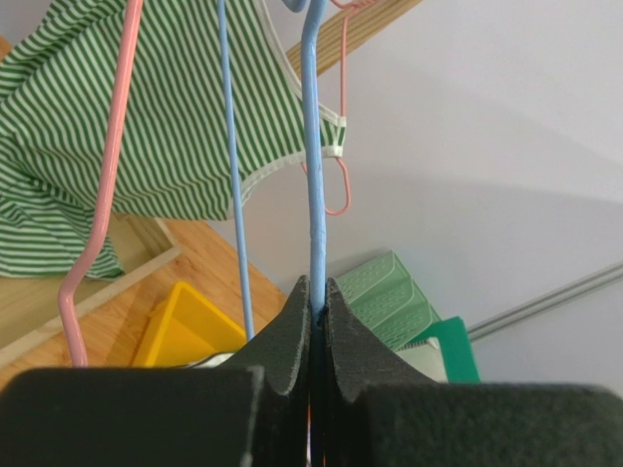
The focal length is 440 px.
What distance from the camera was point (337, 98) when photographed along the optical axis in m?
0.784

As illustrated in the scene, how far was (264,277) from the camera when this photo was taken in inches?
39.84

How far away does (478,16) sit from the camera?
2.321 ft

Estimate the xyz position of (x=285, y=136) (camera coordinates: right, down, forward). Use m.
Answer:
(-0.030, -0.110, 0.505)

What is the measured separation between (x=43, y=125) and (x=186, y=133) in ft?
0.543

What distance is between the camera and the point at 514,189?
904 mm

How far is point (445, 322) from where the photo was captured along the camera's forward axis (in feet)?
3.348

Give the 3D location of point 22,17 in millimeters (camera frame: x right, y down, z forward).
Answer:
(-451, -338, 695)

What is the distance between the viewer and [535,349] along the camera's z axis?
103.4 cm

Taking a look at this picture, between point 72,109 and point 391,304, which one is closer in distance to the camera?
point 72,109

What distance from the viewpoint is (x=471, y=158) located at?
0.859 m

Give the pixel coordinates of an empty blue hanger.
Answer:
(317,190)

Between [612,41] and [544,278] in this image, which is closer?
[612,41]

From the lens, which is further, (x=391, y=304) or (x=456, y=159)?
(x=391, y=304)

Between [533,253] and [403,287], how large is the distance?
31.7cm

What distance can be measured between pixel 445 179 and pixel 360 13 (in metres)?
0.443

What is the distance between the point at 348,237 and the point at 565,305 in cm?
57.5

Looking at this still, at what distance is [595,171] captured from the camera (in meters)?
0.882
